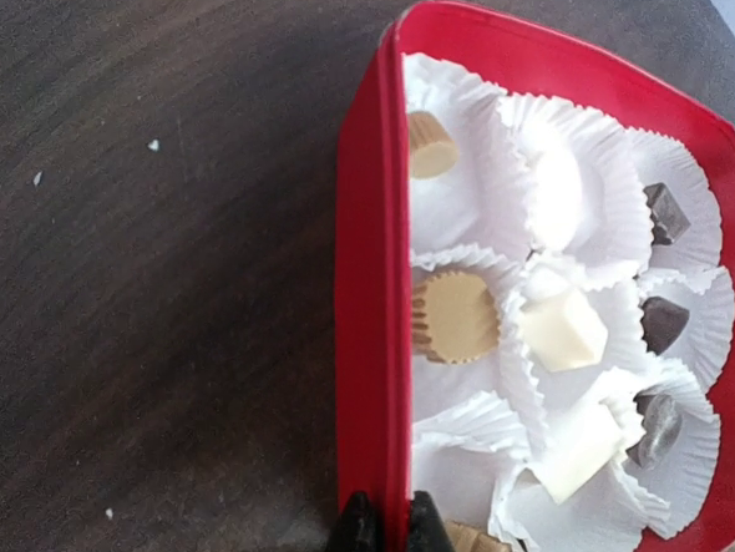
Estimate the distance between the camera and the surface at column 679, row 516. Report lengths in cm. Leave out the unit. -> 13.3
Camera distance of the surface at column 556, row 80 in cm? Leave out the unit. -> 14.2
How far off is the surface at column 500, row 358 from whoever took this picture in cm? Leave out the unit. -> 12.3
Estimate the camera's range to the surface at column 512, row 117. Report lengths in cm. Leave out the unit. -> 14.5
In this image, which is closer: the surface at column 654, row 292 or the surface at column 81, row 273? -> surface at column 81, row 273
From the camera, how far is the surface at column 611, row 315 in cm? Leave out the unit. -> 13.6
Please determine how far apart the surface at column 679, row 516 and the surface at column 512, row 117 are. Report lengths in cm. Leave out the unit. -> 19.2
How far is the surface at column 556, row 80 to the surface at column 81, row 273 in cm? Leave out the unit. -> 18.3
